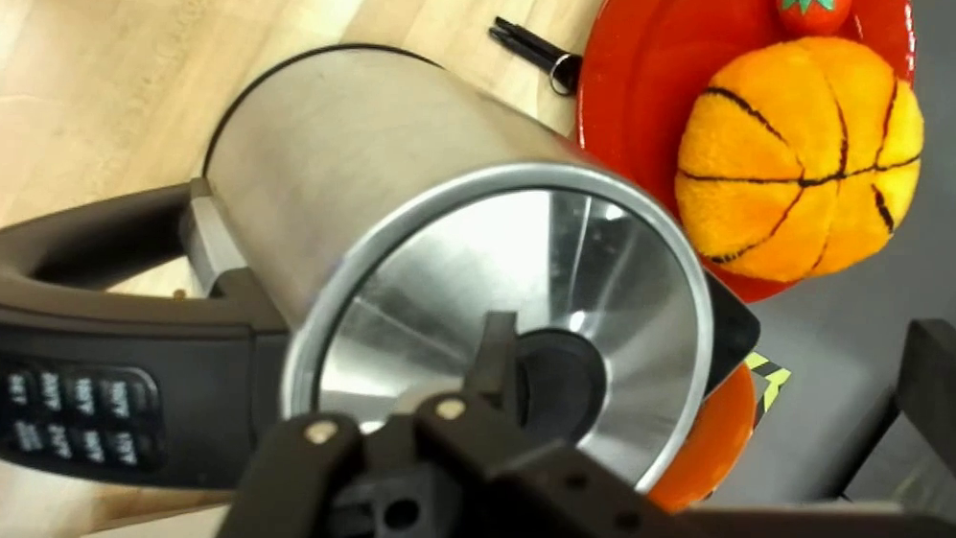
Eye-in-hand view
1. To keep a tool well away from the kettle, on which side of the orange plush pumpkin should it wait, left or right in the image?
right
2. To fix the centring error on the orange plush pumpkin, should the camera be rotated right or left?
right
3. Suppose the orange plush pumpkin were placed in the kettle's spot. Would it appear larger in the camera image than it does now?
yes
